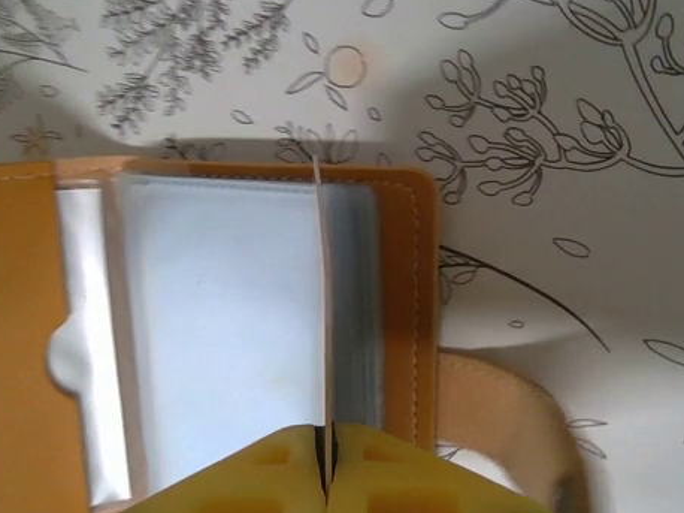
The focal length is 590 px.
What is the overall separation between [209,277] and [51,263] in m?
0.043

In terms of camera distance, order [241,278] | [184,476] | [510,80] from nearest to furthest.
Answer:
1. [510,80]
2. [241,278]
3. [184,476]

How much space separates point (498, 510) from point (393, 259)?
0.215 ft

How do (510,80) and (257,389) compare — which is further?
(257,389)

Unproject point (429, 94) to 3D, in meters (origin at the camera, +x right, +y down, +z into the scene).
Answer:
(0.018, -0.033, 0.118)

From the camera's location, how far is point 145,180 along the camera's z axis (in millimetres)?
139

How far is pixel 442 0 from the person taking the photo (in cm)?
11.3

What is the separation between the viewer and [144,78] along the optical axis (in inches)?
5.59

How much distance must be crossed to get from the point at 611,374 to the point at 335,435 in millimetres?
64

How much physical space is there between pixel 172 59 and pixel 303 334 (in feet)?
0.239

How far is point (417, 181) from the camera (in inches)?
4.83

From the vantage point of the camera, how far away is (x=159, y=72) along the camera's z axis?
140 millimetres

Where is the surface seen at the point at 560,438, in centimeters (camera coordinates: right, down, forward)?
(4.5, 3.8, 12.5)

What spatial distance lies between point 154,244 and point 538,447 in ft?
0.324

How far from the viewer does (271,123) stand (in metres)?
0.132

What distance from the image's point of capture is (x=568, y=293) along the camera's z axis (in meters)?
0.118

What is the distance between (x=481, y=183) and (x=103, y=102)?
0.098m

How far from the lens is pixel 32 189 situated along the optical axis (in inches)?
5.49

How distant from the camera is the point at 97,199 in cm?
14.5

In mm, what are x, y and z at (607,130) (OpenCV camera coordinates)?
(49, -23, 108)

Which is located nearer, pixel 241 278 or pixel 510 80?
pixel 510 80

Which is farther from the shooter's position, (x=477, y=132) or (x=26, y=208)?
(x=26, y=208)

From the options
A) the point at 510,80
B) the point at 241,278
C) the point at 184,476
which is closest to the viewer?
the point at 510,80
